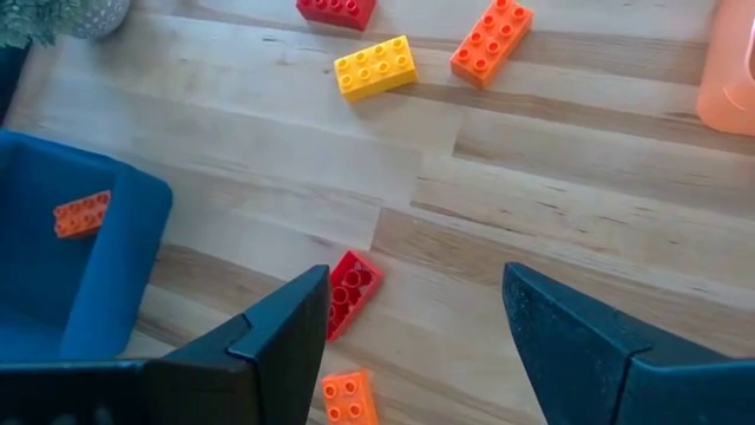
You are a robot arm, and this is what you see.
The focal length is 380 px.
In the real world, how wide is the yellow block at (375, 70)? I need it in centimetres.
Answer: 3.7
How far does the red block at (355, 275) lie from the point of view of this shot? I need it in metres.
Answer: 0.299
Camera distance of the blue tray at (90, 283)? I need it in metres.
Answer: 0.299
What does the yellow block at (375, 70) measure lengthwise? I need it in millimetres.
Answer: 65
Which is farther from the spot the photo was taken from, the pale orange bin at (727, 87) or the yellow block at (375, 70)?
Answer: yellow block
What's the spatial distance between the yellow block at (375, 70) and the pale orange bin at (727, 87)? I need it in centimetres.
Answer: 23.3
